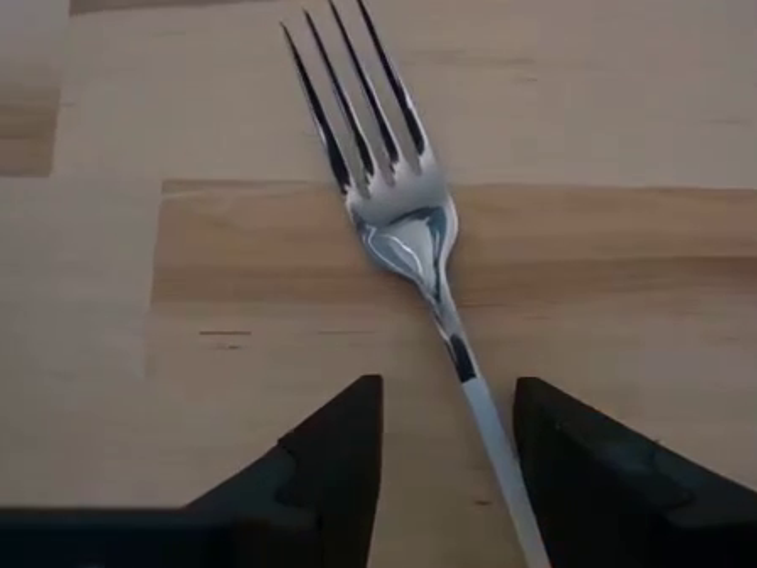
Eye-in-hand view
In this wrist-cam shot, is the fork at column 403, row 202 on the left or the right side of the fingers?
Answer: left
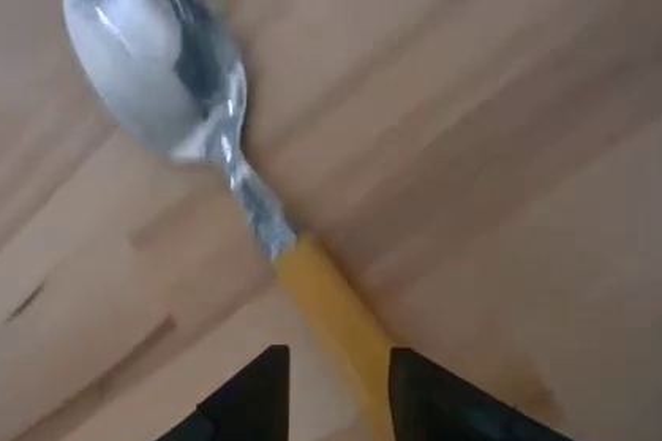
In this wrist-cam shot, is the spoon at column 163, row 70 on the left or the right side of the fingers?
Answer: left
